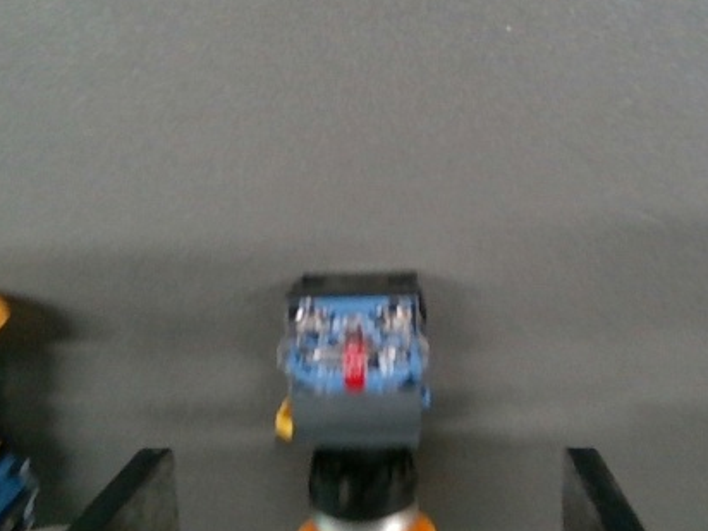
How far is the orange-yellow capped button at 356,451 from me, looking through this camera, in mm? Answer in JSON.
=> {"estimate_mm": 176}
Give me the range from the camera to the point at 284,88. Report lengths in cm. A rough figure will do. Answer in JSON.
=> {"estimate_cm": 18}
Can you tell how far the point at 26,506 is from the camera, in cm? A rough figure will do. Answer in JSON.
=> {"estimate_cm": 21}
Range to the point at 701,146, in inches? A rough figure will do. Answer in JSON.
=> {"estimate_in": 7}
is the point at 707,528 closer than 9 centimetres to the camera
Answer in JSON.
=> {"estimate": false}
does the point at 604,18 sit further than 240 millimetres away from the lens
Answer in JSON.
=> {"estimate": false}
